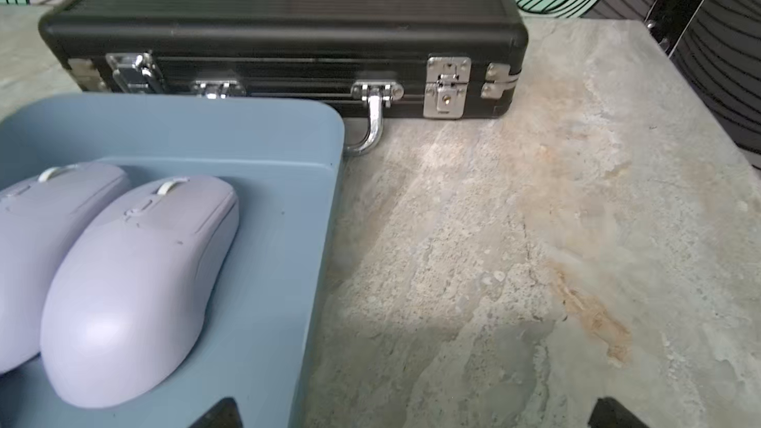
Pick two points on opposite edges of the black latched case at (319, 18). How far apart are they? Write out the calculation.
True span ≈ 29.4 cm
Endpoints: (51, 11), (523, 24)
Span in pixels = sqrt((523 - 51)^2 + (24 - 11)^2) = 472 px
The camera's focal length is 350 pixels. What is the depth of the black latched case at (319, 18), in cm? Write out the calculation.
Depth = focal length * true span / span in pixels = 350 * 29.4 / 472 = 21.8 cm
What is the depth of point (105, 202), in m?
0.176
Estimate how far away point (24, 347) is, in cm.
14.2
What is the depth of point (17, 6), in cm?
34.4
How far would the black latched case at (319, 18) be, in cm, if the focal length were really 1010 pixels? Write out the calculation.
Depth = focal length * true span / span in pixels = 1010 * 29.4 / 472 = 62.9 cm
